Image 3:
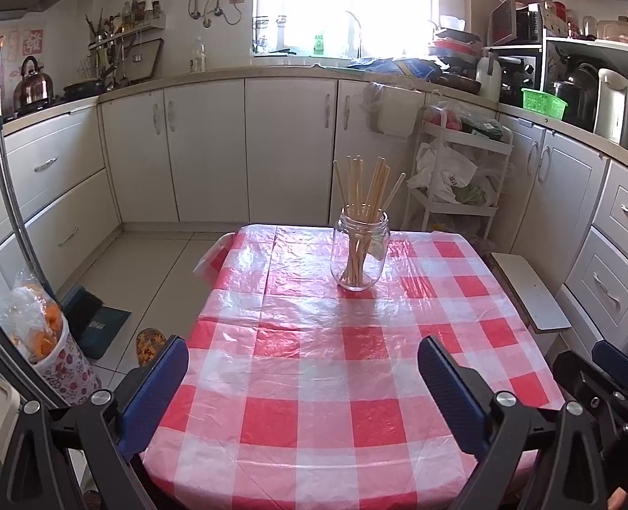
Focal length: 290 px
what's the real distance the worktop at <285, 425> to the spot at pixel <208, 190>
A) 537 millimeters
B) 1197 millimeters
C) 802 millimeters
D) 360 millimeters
B)

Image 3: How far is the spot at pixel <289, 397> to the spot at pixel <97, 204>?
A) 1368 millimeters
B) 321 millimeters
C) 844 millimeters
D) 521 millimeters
A)

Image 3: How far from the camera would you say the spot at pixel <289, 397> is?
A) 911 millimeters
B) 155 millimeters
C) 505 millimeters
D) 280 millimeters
D)

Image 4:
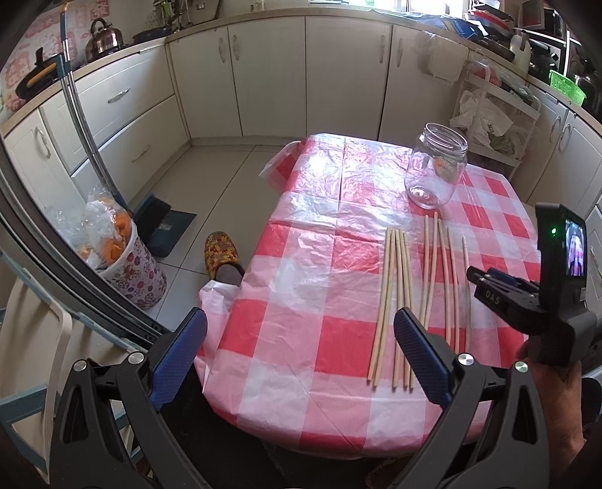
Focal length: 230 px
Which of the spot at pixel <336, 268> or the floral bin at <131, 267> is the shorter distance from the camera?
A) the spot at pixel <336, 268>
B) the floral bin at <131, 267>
A)

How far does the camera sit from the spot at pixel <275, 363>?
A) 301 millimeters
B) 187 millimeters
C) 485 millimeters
B)

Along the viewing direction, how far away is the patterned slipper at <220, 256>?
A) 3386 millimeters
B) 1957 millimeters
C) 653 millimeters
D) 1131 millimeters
C)

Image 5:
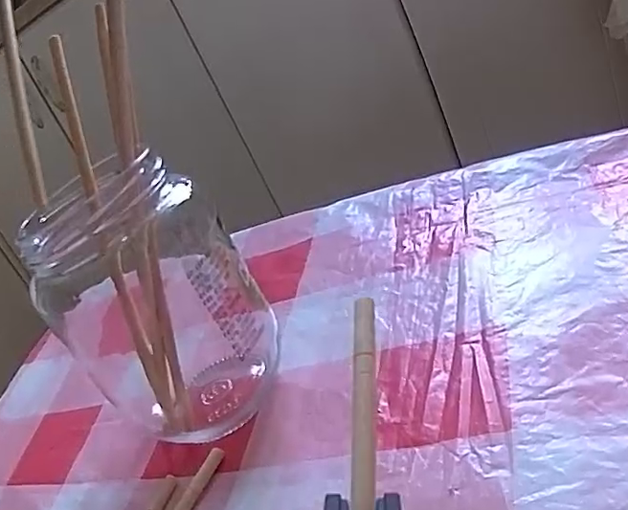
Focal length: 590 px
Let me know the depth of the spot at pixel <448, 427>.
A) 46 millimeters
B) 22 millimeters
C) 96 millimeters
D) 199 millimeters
D)

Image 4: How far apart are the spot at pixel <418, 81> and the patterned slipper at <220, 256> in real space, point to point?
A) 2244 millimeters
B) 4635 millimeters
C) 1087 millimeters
C)

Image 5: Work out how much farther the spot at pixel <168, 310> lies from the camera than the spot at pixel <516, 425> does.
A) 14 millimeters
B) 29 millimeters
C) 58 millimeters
B)

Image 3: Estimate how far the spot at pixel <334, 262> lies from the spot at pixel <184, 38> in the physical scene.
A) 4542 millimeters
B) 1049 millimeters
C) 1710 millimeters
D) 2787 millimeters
C)

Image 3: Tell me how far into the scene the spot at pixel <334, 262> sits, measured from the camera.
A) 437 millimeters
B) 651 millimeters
A)

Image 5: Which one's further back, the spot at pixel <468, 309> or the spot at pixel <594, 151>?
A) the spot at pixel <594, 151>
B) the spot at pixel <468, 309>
A)

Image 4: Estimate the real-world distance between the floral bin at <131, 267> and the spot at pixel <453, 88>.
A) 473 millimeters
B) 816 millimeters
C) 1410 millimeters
C)

